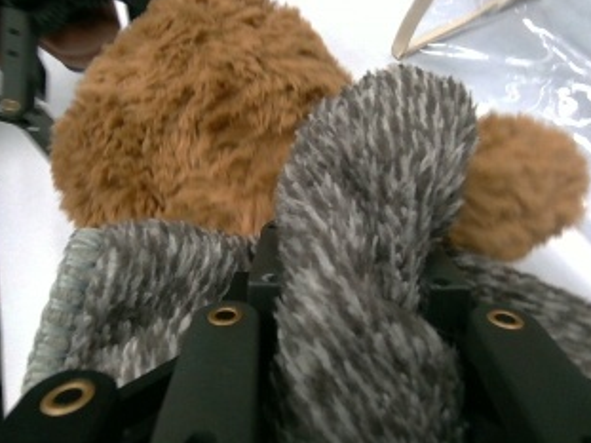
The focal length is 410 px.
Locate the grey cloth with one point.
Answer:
(373, 250)

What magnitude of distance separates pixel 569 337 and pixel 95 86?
18.1 cm

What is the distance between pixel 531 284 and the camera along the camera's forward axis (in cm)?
9.8

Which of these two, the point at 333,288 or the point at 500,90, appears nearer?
the point at 333,288

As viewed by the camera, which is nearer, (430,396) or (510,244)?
(430,396)

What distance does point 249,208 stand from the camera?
0.470ft

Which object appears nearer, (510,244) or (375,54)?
(510,244)

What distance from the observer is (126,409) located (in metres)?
0.06

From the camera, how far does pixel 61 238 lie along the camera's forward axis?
25.3cm

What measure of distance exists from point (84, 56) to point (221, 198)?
158 mm

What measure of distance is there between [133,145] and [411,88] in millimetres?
113

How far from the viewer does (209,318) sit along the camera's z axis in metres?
0.07

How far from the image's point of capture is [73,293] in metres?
0.09

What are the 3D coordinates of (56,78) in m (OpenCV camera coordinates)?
(-0.201, -0.120, 0.346)

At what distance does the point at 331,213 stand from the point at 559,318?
0.06 m

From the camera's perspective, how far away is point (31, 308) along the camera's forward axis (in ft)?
0.75

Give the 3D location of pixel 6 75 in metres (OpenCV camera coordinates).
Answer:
(-0.131, -0.066, 0.186)

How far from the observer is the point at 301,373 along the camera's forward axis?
0.214 feet
